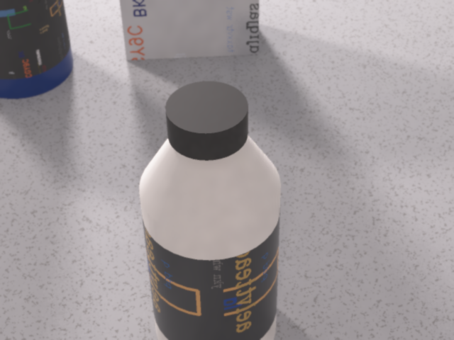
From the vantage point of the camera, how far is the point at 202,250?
1.086 ft

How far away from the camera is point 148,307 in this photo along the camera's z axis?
1.365 ft

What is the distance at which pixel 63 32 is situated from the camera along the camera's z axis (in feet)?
1.737

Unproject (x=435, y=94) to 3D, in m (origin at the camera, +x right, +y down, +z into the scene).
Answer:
(0.125, -0.045, 0.529)

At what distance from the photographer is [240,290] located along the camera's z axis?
13.80 inches

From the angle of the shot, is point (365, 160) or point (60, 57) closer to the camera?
point (365, 160)

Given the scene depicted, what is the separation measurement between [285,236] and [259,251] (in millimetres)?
106

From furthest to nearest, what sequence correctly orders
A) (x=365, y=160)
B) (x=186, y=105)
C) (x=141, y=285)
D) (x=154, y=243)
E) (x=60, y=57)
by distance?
(x=60, y=57), (x=365, y=160), (x=141, y=285), (x=154, y=243), (x=186, y=105)

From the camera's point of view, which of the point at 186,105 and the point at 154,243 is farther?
the point at 154,243

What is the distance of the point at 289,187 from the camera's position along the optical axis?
47.3 centimetres

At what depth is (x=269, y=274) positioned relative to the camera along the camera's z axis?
1.180ft

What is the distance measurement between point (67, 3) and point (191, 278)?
0.324m

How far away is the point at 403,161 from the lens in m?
0.486

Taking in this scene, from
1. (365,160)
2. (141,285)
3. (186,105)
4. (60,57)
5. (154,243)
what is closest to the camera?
(186,105)

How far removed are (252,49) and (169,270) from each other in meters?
0.244

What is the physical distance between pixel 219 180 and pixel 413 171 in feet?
0.625

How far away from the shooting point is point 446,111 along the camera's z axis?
20.37 inches

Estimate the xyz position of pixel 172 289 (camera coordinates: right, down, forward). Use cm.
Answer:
(-2.2, 4.8, 35.4)

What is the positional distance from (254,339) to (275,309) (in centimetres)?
1.8

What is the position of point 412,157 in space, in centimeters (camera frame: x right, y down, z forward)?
(10.3, -0.7, 48.9)

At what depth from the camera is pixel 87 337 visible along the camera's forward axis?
0.404 m

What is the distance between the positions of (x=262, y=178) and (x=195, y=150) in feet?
0.108
